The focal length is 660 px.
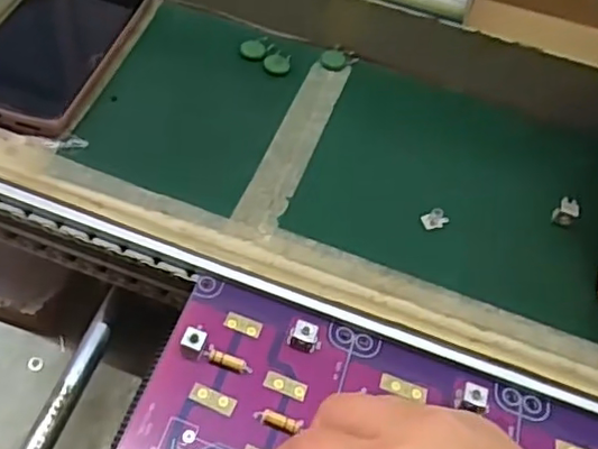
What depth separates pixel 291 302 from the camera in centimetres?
34.1

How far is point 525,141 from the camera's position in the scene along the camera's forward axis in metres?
0.42

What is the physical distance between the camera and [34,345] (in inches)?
16.17

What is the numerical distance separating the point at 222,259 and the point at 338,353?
0.07 metres

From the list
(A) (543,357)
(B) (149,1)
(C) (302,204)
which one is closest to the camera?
(A) (543,357)

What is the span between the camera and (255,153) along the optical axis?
384 millimetres

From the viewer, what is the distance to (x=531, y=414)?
0.33 m

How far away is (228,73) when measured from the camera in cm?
42.9

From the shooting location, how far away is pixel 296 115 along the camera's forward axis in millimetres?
412

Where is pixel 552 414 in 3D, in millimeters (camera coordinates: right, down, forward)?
(120, 91, 330)

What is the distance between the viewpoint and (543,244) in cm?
38.1

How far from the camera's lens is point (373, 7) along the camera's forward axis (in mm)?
440

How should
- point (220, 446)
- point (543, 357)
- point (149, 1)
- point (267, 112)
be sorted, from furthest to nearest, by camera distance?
point (149, 1) → point (267, 112) → point (543, 357) → point (220, 446)

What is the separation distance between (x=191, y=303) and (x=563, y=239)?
209 mm

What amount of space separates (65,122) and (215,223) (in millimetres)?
107

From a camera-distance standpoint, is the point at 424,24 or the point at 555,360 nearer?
the point at 555,360

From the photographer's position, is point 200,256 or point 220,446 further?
point 200,256

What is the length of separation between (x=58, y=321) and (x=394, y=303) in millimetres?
219

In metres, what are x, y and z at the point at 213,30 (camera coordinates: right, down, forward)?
(-0.059, -0.135, 0.457)

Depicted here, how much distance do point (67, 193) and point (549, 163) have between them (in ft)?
0.92

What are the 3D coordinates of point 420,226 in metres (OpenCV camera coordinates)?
(0.067, 0.001, 0.375)

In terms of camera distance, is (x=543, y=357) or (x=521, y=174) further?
(x=521, y=174)

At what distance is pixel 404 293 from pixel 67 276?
217 millimetres
